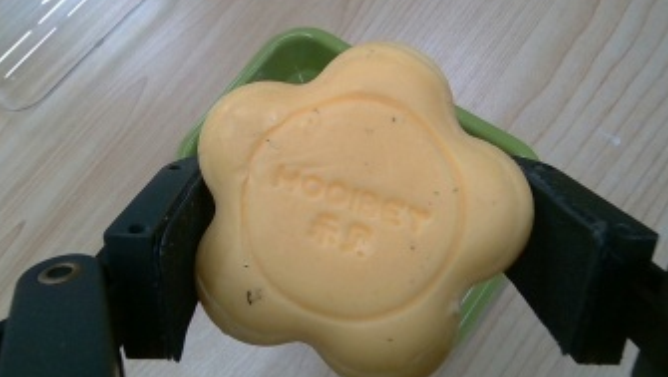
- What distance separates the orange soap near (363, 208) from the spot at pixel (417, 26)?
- 182 millimetres or so.
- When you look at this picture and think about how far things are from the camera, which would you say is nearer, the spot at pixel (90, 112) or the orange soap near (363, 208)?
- The orange soap near (363, 208) is closest.
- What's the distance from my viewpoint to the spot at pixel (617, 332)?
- Depth: 70 millimetres.
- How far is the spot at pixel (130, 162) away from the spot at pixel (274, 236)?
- About 178 millimetres.
